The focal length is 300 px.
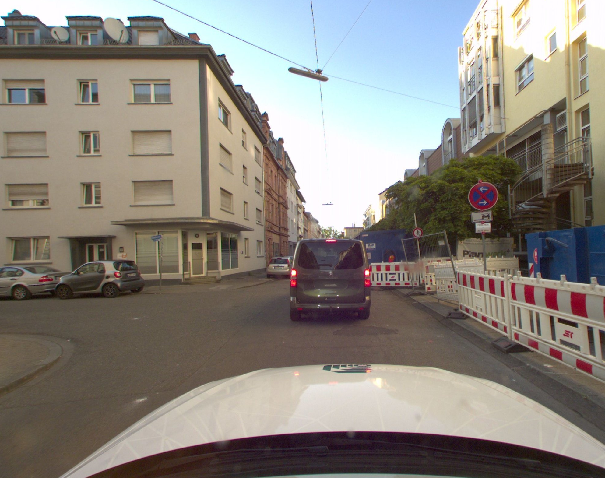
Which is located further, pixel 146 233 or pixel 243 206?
pixel 243 206

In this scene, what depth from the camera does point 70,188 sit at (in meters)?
17.8

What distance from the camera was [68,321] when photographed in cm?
872

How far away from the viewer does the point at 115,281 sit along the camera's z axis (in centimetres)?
1326

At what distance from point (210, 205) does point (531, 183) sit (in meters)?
15.8

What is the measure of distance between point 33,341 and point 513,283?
29.7ft

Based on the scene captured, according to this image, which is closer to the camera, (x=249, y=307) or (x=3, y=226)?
(x=249, y=307)

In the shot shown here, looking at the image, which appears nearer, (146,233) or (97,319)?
(97,319)

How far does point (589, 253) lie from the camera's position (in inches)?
152

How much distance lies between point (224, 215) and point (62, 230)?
806 centimetres

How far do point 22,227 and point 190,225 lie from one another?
876 cm

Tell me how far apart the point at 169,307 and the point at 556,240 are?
1014 centimetres

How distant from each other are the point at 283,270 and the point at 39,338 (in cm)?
1357

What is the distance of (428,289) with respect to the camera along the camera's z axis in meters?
9.74

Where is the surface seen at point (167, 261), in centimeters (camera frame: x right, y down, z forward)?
(-714, 127, 1710)

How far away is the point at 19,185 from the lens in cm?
1819

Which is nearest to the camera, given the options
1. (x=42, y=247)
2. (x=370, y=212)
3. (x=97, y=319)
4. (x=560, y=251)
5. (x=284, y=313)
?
(x=560, y=251)

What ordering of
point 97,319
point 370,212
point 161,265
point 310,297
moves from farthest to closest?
1. point 370,212
2. point 161,265
3. point 97,319
4. point 310,297

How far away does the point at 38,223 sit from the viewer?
1791 cm

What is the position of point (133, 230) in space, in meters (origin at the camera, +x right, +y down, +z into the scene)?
(-8.88, -0.41, 17.29)

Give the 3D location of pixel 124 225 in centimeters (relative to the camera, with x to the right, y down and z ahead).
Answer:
(-932, -66, 1737)

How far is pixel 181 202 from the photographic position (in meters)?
17.1

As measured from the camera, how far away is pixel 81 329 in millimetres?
7577
